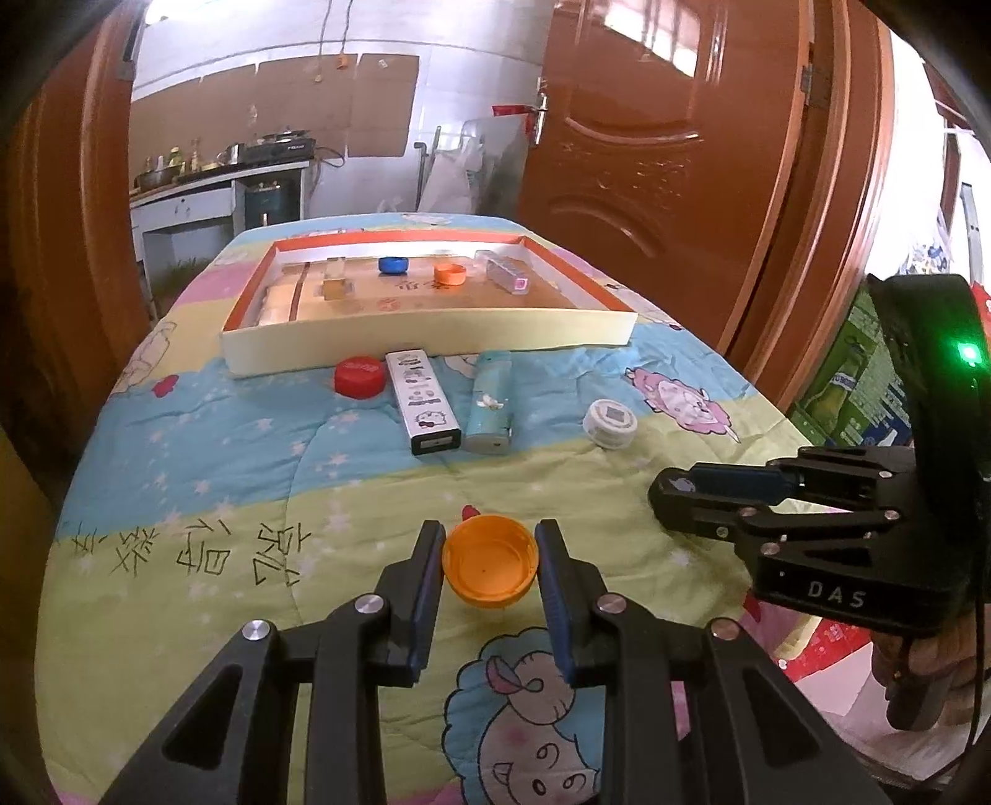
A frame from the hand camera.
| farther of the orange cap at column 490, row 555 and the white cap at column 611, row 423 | The white cap. |
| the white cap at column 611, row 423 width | 3 cm. |
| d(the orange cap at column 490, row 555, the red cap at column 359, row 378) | 13 cm. |
